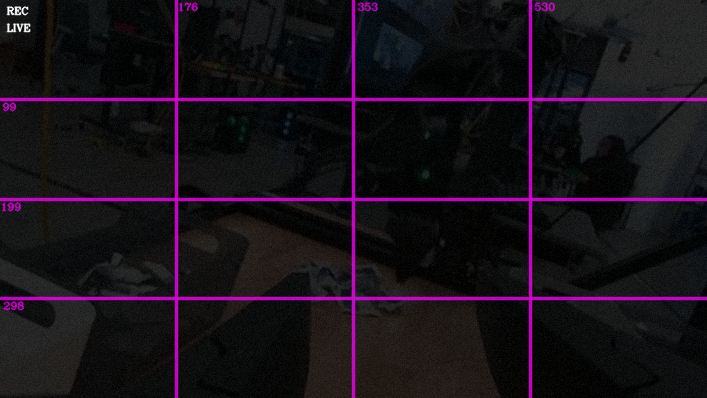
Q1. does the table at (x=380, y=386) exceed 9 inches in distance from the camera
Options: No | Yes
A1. Yes

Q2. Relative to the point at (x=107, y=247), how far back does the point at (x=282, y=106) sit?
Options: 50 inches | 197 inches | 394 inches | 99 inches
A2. 197 inches

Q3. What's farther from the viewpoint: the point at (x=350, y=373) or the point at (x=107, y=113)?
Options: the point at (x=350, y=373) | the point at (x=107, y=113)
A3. the point at (x=107, y=113)

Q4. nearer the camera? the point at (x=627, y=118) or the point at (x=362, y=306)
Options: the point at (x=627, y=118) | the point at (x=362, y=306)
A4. the point at (x=362, y=306)

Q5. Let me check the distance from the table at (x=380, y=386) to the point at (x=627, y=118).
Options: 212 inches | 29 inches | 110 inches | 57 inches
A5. 212 inches

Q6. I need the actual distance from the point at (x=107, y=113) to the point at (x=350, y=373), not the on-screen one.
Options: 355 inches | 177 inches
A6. 177 inches

